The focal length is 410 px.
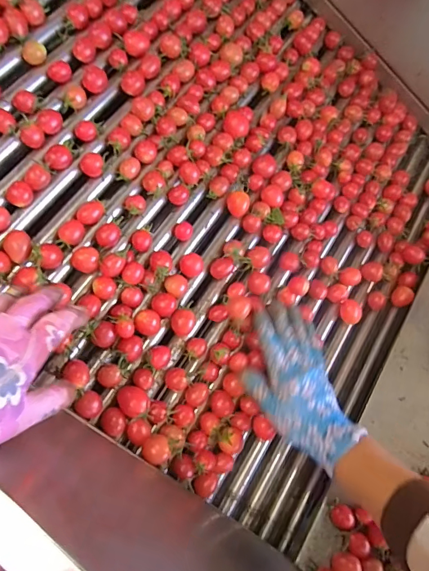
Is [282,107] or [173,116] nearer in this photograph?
[173,116]

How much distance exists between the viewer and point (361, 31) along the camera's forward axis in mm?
624

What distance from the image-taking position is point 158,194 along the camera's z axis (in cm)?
48.8

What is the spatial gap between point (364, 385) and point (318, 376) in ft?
0.45

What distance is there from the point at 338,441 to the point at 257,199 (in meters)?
0.32

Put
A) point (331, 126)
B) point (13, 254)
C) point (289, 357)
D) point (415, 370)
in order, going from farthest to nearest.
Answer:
point (331, 126) → point (415, 370) → point (289, 357) → point (13, 254)

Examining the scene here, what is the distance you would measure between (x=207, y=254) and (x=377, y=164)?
0.33 m

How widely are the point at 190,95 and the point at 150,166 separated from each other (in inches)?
4.37

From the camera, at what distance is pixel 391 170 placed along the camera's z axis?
0.65 meters

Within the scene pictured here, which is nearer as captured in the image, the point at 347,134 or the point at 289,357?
the point at 289,357

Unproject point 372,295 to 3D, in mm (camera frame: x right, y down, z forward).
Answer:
(232, 15, 607)

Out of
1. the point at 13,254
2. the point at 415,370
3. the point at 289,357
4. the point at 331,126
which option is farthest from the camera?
the point at 331,126

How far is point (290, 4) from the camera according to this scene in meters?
0.62

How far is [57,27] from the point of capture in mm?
480

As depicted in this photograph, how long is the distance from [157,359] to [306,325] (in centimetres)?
19.3

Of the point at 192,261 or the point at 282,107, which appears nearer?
the point at 192,261

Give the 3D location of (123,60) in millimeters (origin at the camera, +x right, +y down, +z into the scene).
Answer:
(-110, -270, 494)

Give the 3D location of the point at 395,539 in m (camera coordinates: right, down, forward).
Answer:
(0.153, 0.215, 0.349)

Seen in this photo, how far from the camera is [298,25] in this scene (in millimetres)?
624

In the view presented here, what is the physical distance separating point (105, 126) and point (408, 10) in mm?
469

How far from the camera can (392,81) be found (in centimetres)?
66.6

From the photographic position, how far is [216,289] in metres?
0.52

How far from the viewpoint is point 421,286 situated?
599mm
